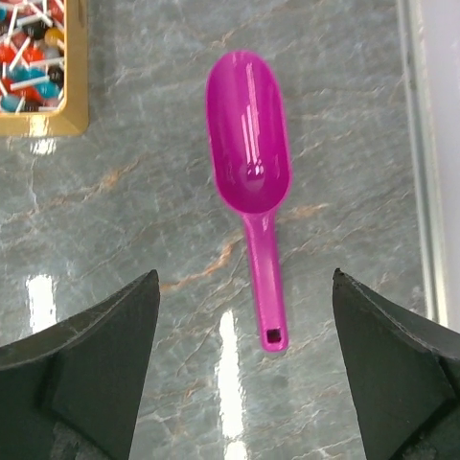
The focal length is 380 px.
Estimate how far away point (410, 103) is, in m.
0.343
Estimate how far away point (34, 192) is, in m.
0.300
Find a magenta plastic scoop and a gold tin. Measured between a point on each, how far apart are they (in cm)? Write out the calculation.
Magenta plastic scoop: at (246, 122), depth ≈ 28.5 cm
Gold tin: at (67, 120), depth ≈ 27.3 cm
Gap in the image plane ≈ 13.1 cm
Depth gap = 28.5 - 27.3 = 1.2 cm
Straight-line distance = sqrt(gap in the image plane^2 + depth gap^2) = sqrt(13.1^2 + 1.2^2) = 13.2 cm
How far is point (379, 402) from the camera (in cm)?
9.7
